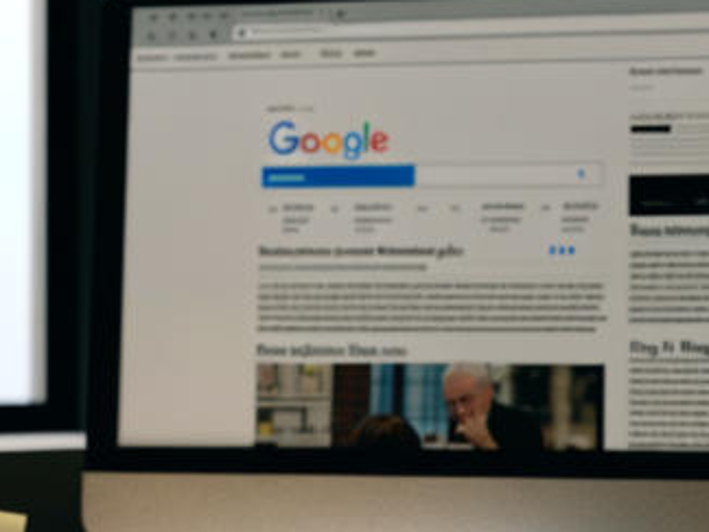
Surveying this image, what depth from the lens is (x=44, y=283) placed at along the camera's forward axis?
98.8 inches

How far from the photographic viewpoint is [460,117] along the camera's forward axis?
43.7 inches

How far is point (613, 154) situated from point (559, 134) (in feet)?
0.13

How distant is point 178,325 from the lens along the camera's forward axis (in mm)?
1153

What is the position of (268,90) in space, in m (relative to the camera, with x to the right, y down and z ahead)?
(-0.06, -0.12, 1.15)

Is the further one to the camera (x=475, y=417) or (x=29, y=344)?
(x=29, y=344)

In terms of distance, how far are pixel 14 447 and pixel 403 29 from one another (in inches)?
46.6

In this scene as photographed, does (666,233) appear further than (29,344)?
No

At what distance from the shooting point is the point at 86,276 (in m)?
2.59

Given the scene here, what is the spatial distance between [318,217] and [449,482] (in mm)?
196

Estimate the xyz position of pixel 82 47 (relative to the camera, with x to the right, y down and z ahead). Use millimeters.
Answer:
(-383, -311, 2515)

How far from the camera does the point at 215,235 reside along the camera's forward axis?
3.78 feet

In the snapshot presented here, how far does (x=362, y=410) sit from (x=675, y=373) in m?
0.21

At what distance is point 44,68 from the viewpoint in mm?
2522

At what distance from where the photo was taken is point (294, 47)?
115 centimetres

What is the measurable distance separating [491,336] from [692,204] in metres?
0.16

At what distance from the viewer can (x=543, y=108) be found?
1.09m

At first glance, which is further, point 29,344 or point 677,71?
point 29,344

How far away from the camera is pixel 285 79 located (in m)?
1.15

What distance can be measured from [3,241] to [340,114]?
1469 mm

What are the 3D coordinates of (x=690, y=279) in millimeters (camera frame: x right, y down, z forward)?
(212, 8, 1049)
